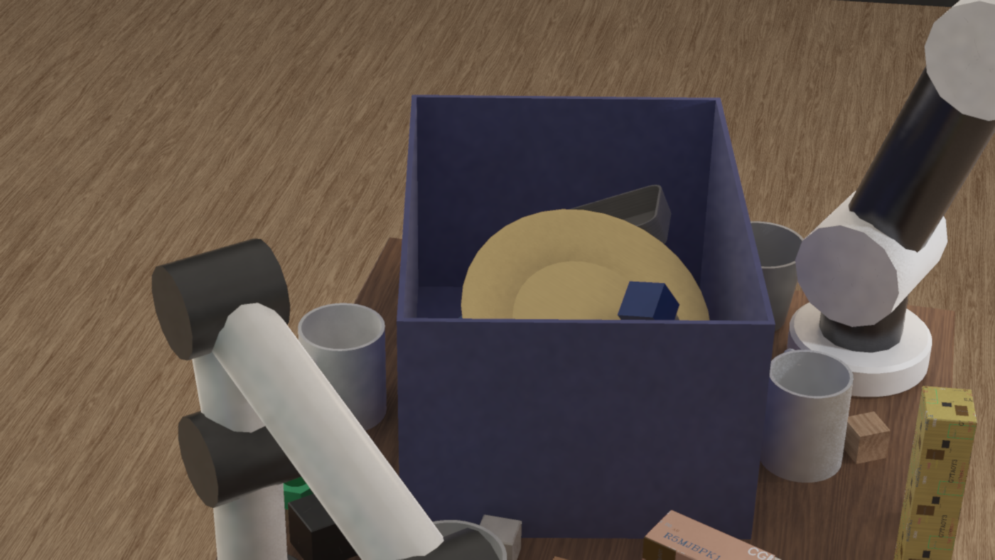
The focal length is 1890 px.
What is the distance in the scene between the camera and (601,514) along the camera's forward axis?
159.6cm

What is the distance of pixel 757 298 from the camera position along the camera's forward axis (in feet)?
5.11

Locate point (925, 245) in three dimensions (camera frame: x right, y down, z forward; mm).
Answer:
(398, -32, 1750)

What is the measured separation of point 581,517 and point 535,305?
200 millimetres

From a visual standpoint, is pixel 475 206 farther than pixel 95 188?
No

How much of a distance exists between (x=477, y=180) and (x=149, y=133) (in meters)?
1.76

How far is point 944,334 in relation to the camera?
6.186 feet

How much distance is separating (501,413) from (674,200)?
0.43 meters

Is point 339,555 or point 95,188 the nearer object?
point 339,555

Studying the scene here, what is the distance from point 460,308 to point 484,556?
0.63 m

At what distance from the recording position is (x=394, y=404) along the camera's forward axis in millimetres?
1770

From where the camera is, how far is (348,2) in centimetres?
403.6

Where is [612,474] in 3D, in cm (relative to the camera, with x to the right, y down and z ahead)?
(9.6, 16.2, 157.3)

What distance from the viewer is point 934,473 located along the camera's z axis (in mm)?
1468

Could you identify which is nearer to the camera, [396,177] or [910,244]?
[910,244]

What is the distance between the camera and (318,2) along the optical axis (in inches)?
158.80

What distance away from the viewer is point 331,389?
4.431ft
